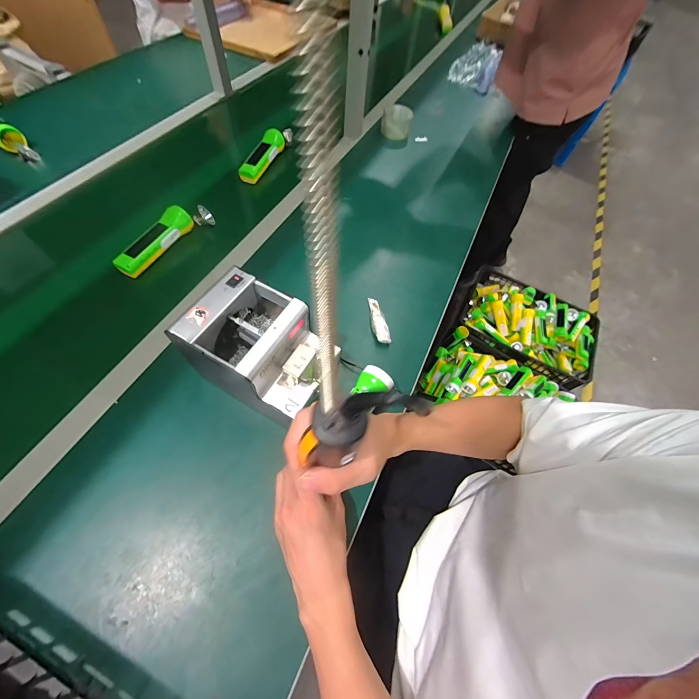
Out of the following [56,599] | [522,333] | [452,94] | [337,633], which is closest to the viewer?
[337,633]

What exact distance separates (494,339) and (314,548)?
1211 millimetres

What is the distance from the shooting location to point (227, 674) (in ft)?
1.06

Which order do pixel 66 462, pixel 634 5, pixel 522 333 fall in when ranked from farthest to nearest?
pixel 522 333
pixel 634 5
pixel 66 462

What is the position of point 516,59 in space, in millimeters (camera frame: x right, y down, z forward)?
(489, -848, 874)

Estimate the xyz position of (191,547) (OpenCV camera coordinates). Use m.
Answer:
(-0.196, 0.246, 0.372)

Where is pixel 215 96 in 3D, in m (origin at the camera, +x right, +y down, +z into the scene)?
(-0.404, -0.762, 0.899)

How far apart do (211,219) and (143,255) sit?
15.9 cm

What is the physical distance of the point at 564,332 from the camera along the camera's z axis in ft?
4.11

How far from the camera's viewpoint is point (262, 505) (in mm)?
403

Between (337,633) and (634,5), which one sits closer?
(337,633)

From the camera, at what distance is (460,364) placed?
1138mm

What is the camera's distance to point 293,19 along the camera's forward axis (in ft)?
4.01

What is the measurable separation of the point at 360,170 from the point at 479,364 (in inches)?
31.53

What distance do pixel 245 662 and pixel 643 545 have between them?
1.322 ft

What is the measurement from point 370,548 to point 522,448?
0.29 metres

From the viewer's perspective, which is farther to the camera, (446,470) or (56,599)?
(446,470)

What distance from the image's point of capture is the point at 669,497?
8.37 inches

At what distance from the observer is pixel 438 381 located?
115.2 centimetres

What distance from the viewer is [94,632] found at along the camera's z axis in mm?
330

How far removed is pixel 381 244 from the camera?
668 mm

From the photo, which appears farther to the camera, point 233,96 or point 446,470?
point 233,96

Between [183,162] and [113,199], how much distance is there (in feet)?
0.75
